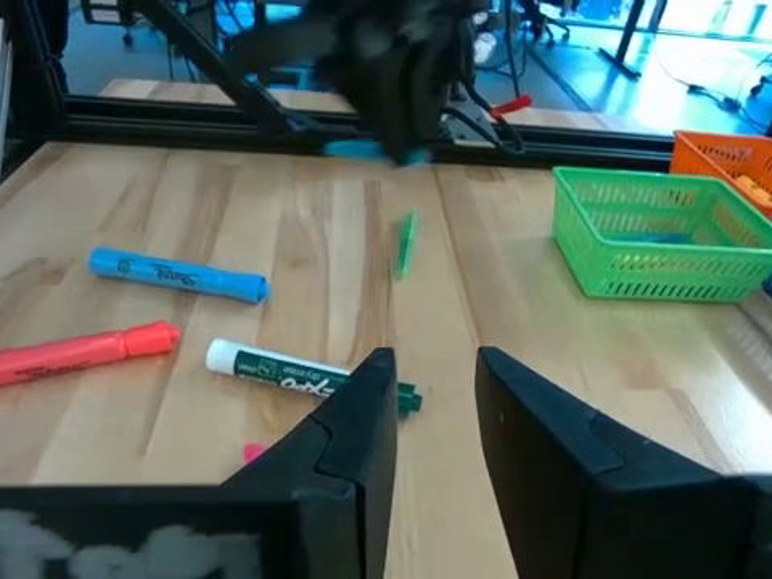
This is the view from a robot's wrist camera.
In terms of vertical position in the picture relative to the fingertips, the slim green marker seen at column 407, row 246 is further up.
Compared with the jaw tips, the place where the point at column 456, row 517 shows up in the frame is lower.
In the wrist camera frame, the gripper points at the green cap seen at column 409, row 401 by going down.
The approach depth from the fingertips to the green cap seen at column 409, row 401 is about 14 centimeters.
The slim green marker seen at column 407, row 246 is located 30 centimeters from the end effector's fingertips.
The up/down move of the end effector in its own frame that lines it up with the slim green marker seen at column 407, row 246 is 6 centimeters down.
